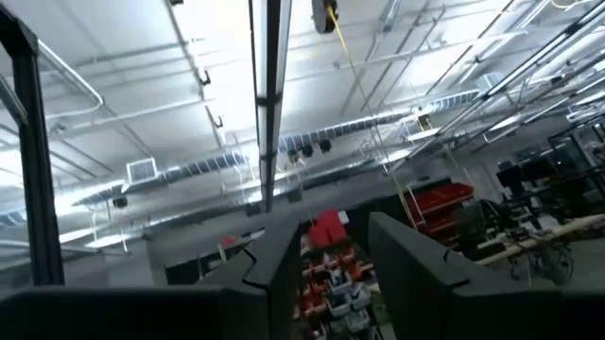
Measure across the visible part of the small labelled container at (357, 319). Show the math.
Actual span ≈ 16.1 cm
Edges: (347, 326), (368, 315)
Span in the image = √((368 - 347)² + (326 - 315)²) = 24 px
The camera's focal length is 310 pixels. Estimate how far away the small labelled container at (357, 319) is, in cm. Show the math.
Distance = focal length · actual span / span in the image = 310 · 16.1 / 24 = 208.0 cm
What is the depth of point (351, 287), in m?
2.134
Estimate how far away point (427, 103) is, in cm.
448.4
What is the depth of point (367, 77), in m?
3.729
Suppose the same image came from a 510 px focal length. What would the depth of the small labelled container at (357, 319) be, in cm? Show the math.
Distance = focal length · actual span / span in the image = 510 · 16.1 / 24 = 342.1 cm
